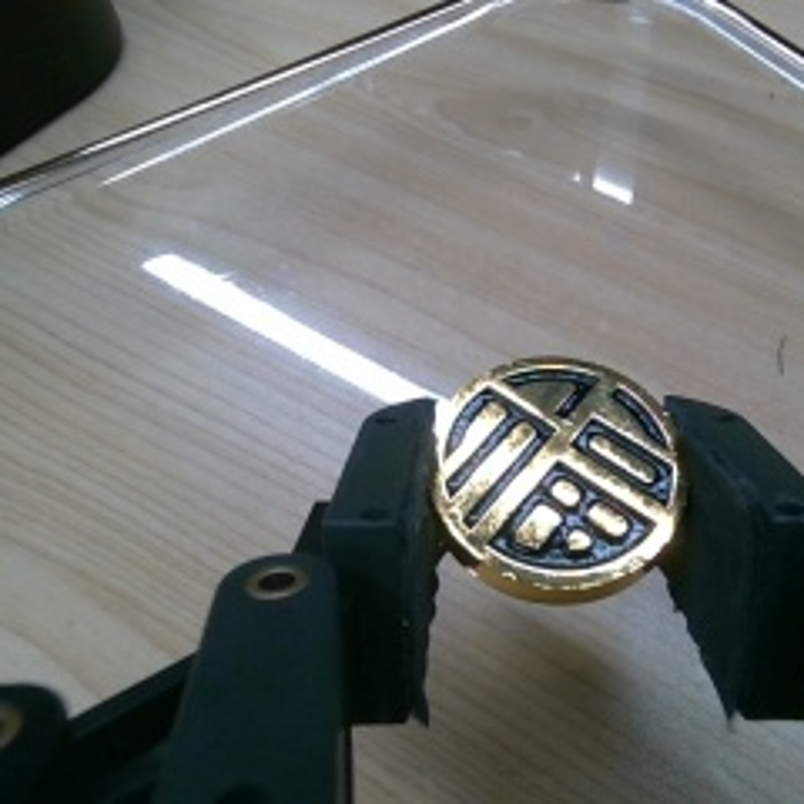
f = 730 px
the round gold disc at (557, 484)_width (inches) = 1.1
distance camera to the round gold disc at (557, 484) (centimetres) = 8.1
